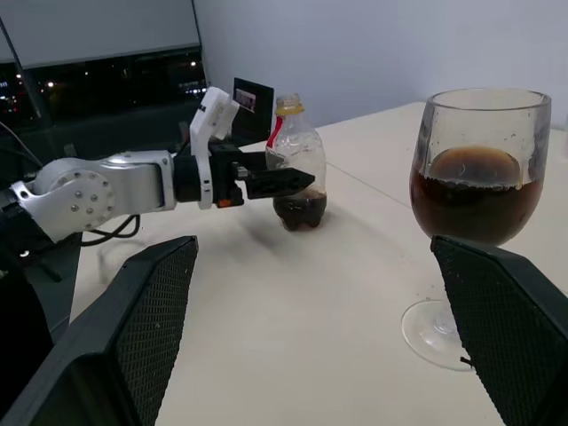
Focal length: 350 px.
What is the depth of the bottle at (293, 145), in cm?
40.1
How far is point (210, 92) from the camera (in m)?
0.35
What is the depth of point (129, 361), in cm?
6.1
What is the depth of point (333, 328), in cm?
29.2
